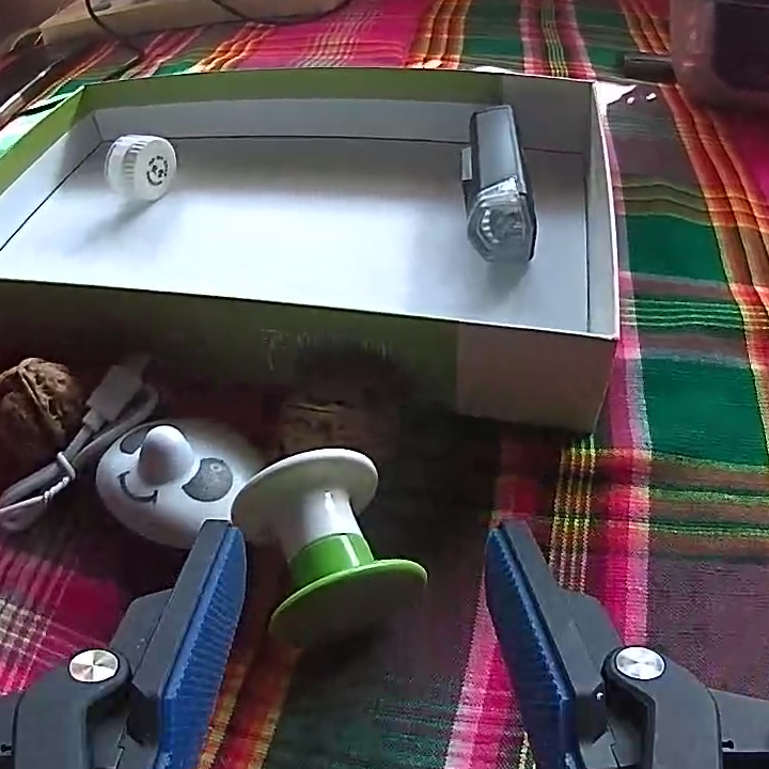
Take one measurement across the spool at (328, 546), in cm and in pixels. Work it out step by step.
Real size: about 3.9 cm
Edge pixels: (297, 455), (358, 632)
Size in the image = sqrt((358 - 297)^2 + (632 - 455)^2) = 187 px
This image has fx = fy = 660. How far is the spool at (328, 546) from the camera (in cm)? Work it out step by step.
Depth = focal length * real size / size in the image = 660 * 3.9 / 187 = 13.8 cm
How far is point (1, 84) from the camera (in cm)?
39.3
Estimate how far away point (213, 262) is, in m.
0.23
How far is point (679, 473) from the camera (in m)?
0.15
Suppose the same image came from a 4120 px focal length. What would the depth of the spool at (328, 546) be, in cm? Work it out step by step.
Depth = focal length * real size / size in the image = 4120 * 3.9 / 187 = 85.9 cm
